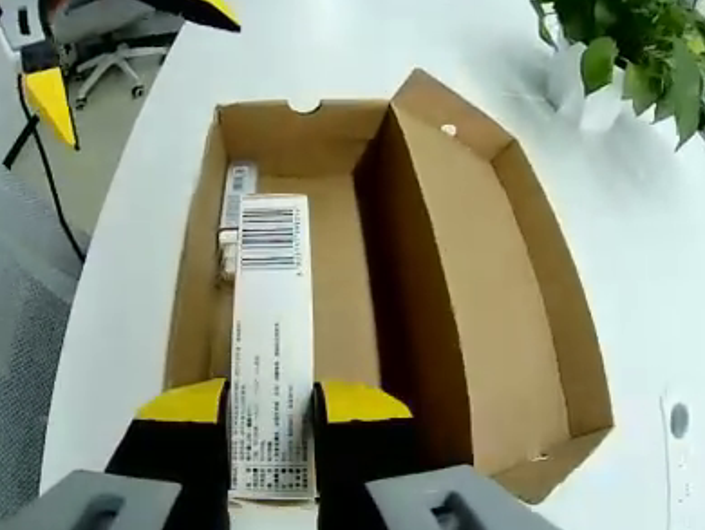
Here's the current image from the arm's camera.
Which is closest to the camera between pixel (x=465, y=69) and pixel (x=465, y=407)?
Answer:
pixel (x=465, y=407)
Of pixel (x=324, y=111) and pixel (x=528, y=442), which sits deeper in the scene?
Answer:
pixel (x=324, y=111)
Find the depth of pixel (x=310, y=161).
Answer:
35.3 centimetres
